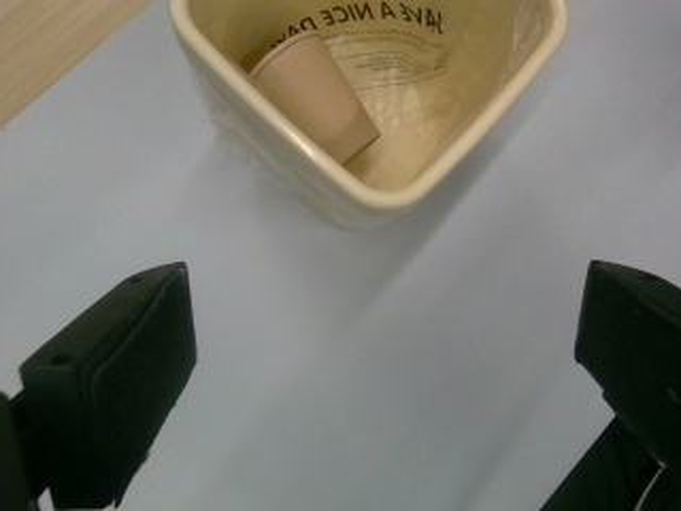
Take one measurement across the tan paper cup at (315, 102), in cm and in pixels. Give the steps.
Actual span: about 8.1 cm
Edge pixels: (279, 48), (351, 156)
Span in the image = sqrt((351 - 279)^2 + (156 - 48)^2) = 130 px
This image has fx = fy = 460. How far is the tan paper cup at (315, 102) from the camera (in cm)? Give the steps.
Distance from the camera = focal length * actual span / span in the image = 460 * 8.1 / 130 = 28.7 cm
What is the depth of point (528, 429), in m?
0.361
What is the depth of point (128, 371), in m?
0.071
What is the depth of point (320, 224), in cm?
35.7
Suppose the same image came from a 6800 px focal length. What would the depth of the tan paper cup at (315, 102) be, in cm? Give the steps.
Distance from the camera = focal length * actual span / span in the image = 6800 * 8.1 / 130 = 423.7 cm
